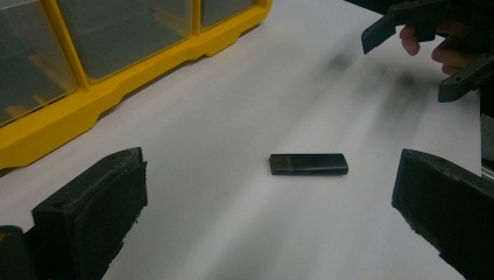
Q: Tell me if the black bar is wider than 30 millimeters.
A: no
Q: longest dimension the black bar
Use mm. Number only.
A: 61
